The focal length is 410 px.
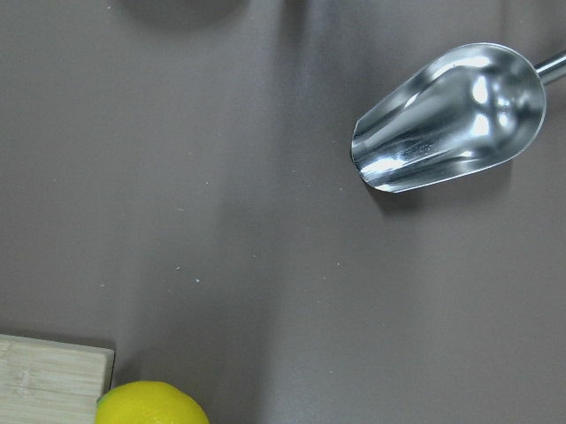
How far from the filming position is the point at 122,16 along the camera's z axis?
378mm

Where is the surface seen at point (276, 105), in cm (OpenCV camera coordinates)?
(-0.7, -9.4, 36.5)

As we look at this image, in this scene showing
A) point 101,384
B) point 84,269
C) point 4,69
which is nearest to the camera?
point 101,384

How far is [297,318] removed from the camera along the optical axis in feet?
1.126

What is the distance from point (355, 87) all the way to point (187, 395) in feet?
0.988

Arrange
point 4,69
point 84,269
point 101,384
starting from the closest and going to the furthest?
point 101,384
point 84,269
point 4,69

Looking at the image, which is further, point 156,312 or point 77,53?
point 77,53

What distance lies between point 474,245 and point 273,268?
17.2 cm

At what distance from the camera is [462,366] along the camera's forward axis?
1.105ft

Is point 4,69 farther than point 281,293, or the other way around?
point 4,69

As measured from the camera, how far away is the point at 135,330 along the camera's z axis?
1.128 feet

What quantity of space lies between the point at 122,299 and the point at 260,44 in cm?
25.6

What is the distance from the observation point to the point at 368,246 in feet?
1.147

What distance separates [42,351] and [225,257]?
0.534 ft

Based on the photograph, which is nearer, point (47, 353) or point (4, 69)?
point (47, 353)

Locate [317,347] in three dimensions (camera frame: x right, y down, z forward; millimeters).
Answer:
(27, 114, 340)

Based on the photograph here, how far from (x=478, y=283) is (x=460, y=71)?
177 mm

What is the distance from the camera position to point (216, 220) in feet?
1.161

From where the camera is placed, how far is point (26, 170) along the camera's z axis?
36.1 cm

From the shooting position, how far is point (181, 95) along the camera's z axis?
36.7 cm

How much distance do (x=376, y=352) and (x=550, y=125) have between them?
251 mm

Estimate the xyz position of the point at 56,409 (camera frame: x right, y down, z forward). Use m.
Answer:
(-0.180, 0.157, 0.322)

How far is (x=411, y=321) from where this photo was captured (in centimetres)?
34.2
